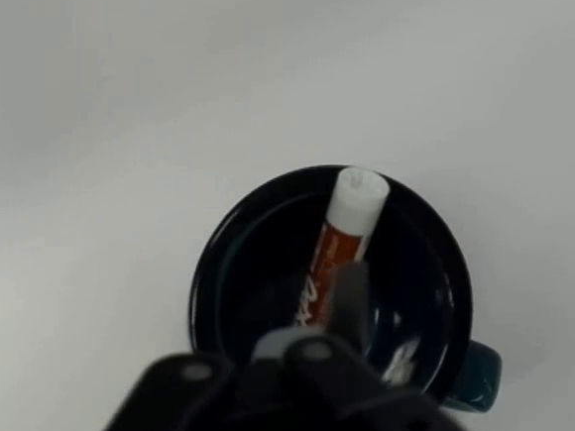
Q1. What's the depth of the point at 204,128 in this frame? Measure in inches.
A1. 13.9

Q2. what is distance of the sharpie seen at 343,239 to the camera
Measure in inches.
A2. 10.2

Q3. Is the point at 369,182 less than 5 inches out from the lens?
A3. No

